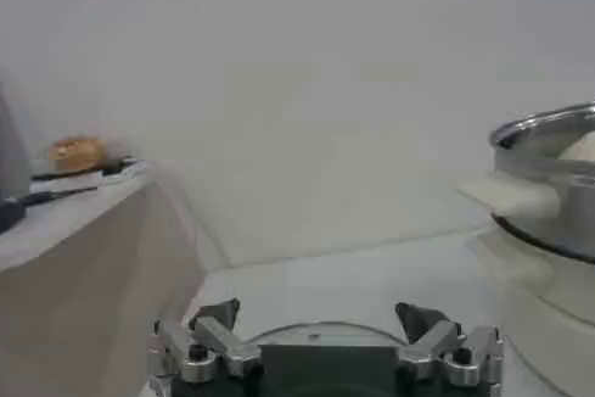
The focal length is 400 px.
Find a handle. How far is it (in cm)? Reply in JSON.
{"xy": [509, 195], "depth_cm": 31.3}
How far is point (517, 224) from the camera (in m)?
0.352
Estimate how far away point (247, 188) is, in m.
0.728
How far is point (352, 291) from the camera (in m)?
0.600
